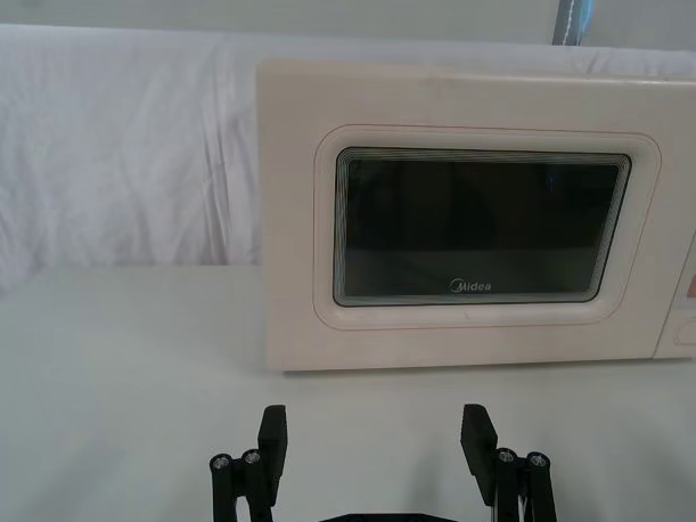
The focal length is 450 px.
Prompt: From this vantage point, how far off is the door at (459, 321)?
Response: 0.378 m.

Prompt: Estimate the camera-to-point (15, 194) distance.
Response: 0.636 m.

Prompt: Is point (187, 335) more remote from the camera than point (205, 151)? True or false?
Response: False.

